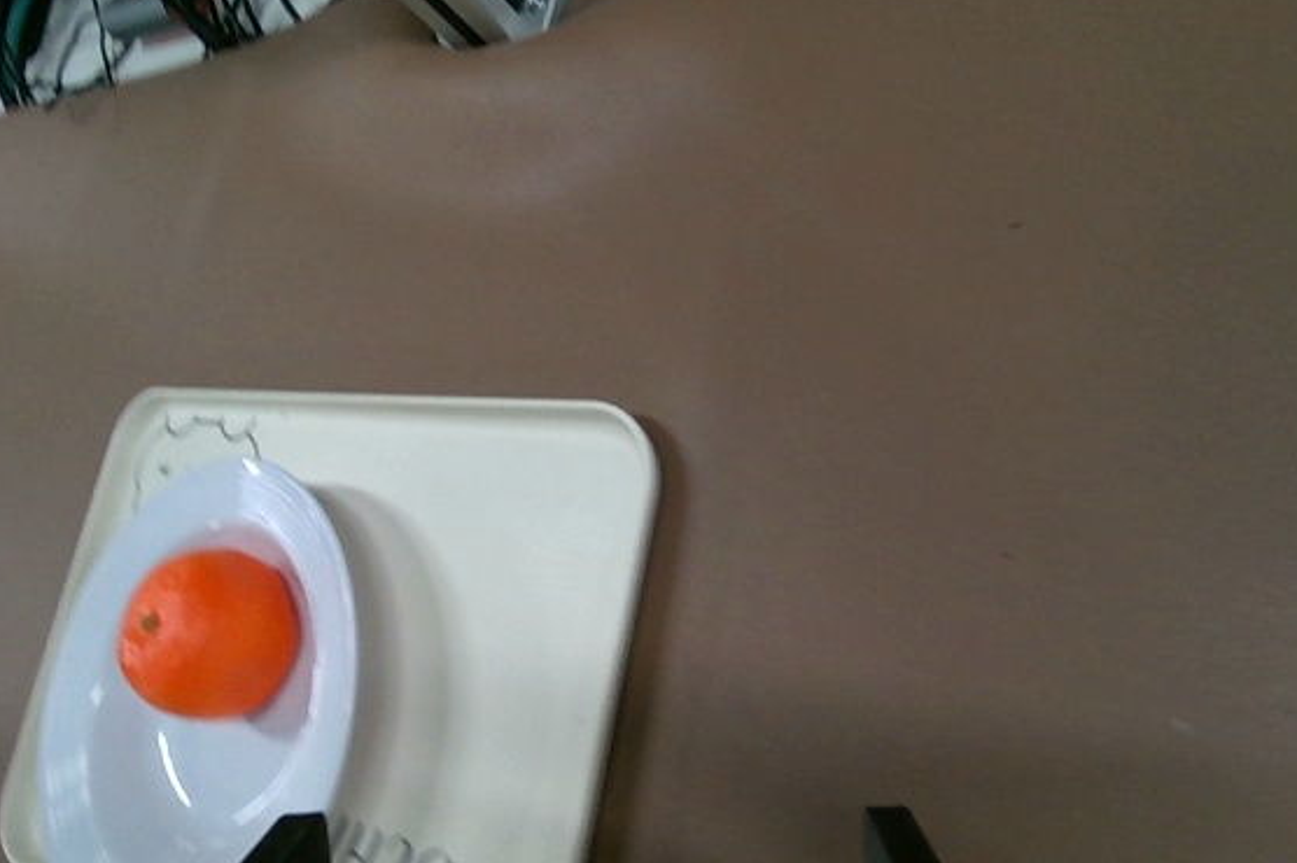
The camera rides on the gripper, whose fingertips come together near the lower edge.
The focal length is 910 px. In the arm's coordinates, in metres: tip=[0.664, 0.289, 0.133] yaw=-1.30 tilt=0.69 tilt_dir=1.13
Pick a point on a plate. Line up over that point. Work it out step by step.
Plate: pixel (157, 798)
Spot straight below the gripper: (856, 804)
Gap right in the picture ≈ -0.352 m
Gap up in the picture ≈ 0.002 m
Picture right, in the arm's axes = (cos(yaw), sin(yaw)) = (cos(-1.30), sin(-1.30)) = (0.267, -0.964)
Picture up, in the arm's axes = (-sin(yaw), cos(yaw)) = (0.964, 0.267)
Move = gap right · picture right + gap up · picture up = -0.352 · (0.267, -0.964) + 0.002 · (0.964, 0.267) = (-0.092, 0.340) m
Target = tip + move = (0.664, 0.289) + (-0.092, 0.340) = (0.572, 0.629) m
Distance to move = √((-0.092)² + 0.340²) = 0.352 m
Lined up already (within 0.02 m)? 0.352 ≥ 0.02, so no
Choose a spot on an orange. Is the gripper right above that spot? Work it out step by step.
Orange: pixel (211, 630)
Spot straight below the gripper: (856, 804)
Gap right in the picture ≈ -0.250 m
Gap up in the picture ≈ 0.068 m
Picture right, in the arm's axes = (cos(yaw), sin(yaw)) = (cos(-1.30), sin(-1.30)) = (0.267, -0.964)
Picture up, in the arm's axes = (-sin(yaw), cos(yaw)) = (0.964, 0.267)
Move = gap right · picture right + gap up · picture up = -0.250 · (0.267, -0.964) + 0.068 · (0.964, 0.267) = (-0.001, 0.259) m
Target = tip + move = (0.664, 0.289) + (-0.001, 0.259) = (0.663, 0.548) m
Distance to move = √((-0.001)² + 0.259²) = 0.259 m
Lined up (within 0.02 m)? 0.259 ≥ 0.02, so no
